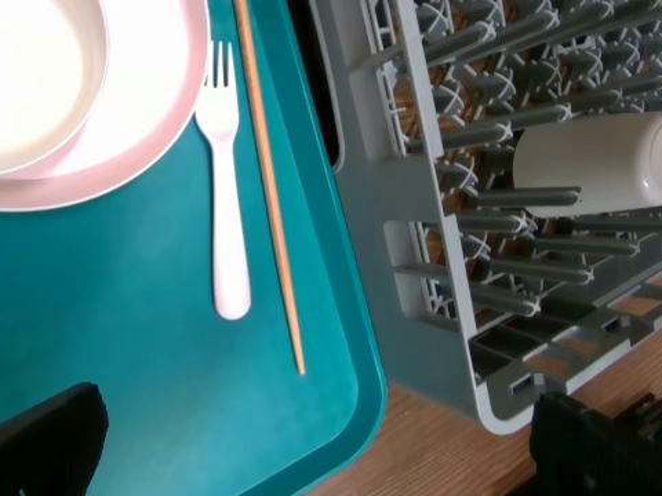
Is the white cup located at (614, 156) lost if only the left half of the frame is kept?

Yes.

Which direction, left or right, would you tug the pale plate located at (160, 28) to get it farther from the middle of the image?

Left.

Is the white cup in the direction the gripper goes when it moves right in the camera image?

Yes.

